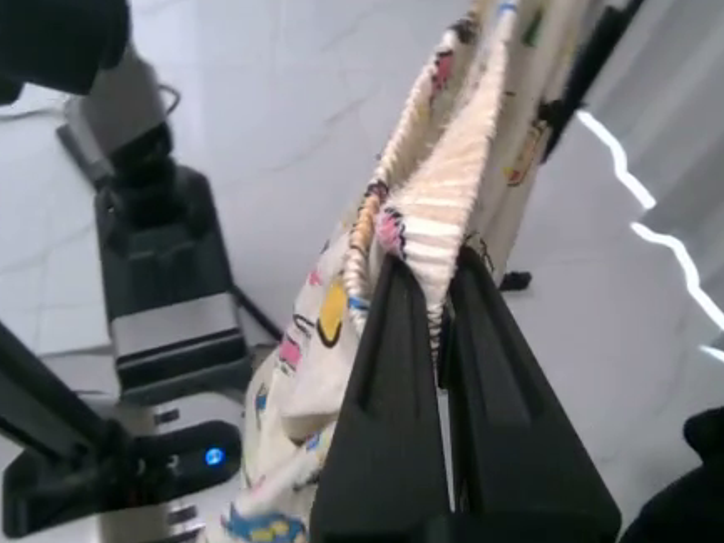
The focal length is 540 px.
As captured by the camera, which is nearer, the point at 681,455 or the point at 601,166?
the point at 681,455

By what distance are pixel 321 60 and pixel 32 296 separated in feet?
3.634

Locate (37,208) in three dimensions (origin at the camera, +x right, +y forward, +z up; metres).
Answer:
(-0.728, 1.240, 0.144)

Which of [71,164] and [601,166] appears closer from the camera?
[71,164]

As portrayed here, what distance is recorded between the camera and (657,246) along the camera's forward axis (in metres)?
1.562

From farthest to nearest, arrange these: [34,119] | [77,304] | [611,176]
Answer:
1. [611,176]
2. [34,119]
3. [77,304]

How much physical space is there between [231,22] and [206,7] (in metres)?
0.107

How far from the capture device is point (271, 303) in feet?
4.075

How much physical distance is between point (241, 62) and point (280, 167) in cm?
44.2

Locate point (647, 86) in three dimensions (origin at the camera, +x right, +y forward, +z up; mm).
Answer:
(869, 1603, 565)

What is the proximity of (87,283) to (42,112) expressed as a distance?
552 mm

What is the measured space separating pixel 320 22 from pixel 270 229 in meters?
0.917

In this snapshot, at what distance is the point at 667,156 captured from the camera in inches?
61.12

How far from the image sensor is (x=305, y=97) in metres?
1.642

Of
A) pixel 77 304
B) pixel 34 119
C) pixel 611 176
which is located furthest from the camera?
pixel 611 176

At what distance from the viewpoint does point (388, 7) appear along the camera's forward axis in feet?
6.563

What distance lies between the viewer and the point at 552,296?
1.399 m

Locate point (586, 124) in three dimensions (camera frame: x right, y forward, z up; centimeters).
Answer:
(76.4, 181.1, 50.3)

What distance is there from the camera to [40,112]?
4.596 feet

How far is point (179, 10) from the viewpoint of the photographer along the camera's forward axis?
175.9cm

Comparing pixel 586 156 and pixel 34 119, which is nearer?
pixel 34 119

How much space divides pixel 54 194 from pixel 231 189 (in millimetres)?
399

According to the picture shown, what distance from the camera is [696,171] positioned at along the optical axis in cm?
145.2
